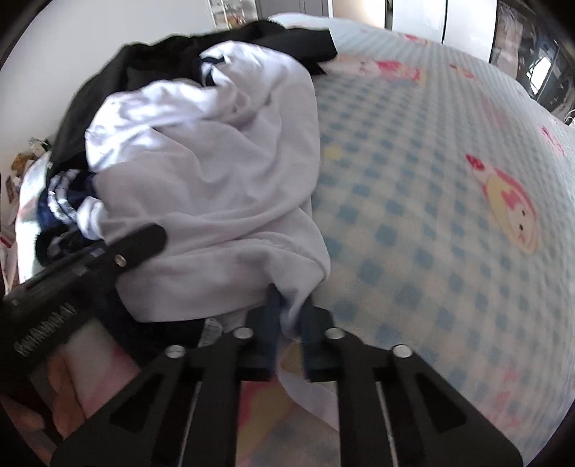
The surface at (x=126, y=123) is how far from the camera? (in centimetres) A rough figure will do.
16 centimetres
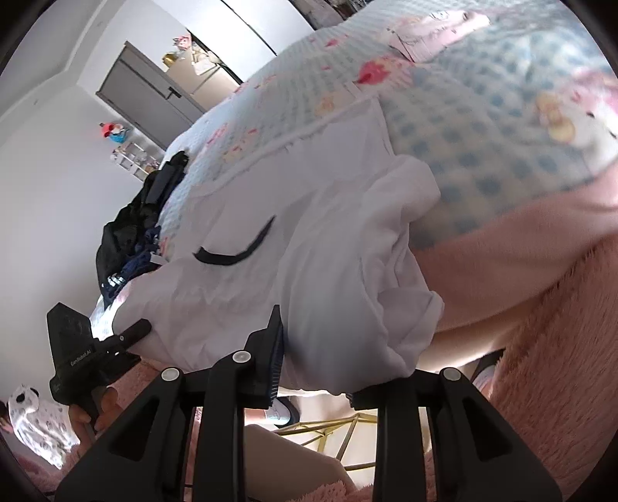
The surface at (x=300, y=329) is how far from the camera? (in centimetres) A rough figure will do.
9 centimetres
